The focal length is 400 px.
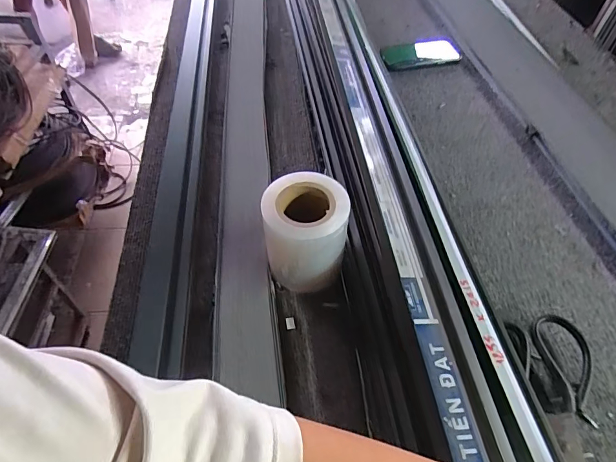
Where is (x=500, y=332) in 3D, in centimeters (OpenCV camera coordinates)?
(19.5, 10.3, 40.7)

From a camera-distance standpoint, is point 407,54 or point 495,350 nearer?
point 495,350

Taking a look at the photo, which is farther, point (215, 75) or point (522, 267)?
point (215, 75)

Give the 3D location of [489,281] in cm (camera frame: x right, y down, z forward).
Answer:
(20.6, 5.7, 45.7)

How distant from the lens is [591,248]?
0.488 meters

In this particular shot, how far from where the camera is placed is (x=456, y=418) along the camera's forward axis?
299 mm

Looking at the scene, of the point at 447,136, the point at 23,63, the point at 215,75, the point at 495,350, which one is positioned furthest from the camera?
the point at 23,63

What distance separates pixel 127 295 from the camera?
446 millimetres

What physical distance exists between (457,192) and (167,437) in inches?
18.32

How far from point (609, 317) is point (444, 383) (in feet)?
0.814

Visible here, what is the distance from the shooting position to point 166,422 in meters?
0.187

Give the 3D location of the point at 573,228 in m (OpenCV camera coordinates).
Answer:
(0.334, -0.003, 0.506)

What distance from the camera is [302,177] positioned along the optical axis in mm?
408

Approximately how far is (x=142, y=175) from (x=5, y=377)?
0.415 metres

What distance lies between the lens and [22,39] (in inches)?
62.58

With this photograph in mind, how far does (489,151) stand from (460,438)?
0.426 meters

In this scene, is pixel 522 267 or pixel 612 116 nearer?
pixel 522 267

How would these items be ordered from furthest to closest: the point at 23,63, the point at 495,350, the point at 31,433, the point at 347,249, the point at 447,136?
1. the point at 23,63
2. the point at 447,136
3. the point at 347,249
4. the point at 495,350
5. the point at 31,433

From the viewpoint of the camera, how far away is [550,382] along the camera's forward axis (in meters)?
0.388

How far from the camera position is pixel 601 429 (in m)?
0.364

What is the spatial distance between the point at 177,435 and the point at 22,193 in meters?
1.531

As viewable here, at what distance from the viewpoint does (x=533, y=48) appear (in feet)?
2.454

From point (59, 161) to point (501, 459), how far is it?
1.761 m
